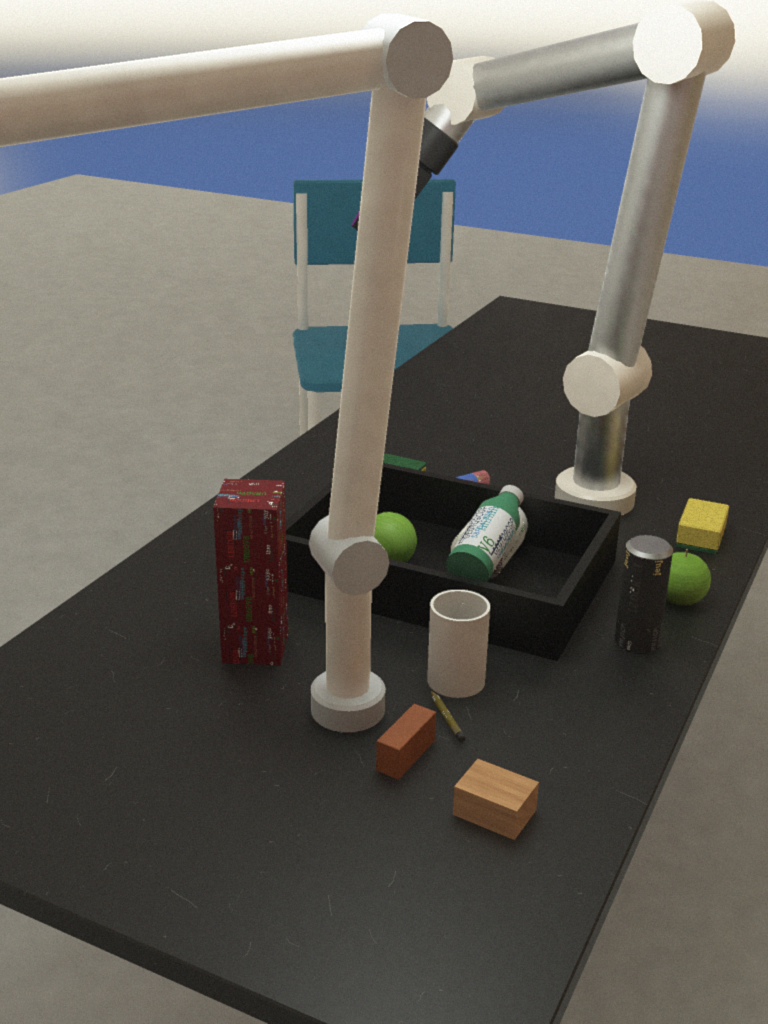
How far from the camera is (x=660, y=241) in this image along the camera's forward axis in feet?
5.034

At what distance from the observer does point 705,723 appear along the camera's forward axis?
244.5 centimetres

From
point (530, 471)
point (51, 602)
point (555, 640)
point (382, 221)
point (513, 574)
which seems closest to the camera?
point (382, 221)

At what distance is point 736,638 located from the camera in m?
2.731

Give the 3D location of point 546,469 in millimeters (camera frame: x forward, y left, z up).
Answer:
(1849, -252, 66)

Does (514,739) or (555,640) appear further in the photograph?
(555,640)

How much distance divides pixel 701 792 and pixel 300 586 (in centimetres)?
112.3

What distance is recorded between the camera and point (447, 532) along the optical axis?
5.424 ft

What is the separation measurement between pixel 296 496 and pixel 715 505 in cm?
59.8

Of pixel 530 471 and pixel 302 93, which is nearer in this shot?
pixel 302 93

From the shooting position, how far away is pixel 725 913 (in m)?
1.985

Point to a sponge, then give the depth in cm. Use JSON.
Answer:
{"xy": [702, 526], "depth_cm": 160.9}

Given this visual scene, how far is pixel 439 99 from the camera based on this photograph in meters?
1.755

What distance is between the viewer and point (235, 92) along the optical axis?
93.0 centimetres

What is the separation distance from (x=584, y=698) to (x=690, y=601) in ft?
0.789

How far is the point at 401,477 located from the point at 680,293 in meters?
3.808

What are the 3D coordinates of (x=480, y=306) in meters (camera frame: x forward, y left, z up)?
(4.934, -0.399, 0.851)

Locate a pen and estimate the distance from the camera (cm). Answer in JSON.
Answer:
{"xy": [448, 717], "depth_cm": 127.1}

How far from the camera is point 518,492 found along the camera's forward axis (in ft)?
4.945
